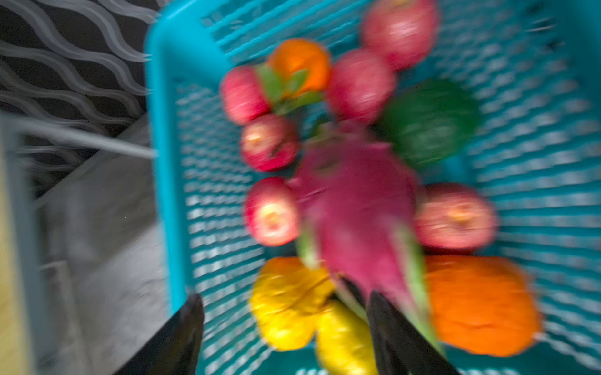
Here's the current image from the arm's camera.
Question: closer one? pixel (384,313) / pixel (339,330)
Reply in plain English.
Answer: Should be pixel (384,313).

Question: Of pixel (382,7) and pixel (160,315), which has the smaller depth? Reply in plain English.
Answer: Looks like pixel (382,7).

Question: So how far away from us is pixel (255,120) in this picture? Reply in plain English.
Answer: 8.2 inches.

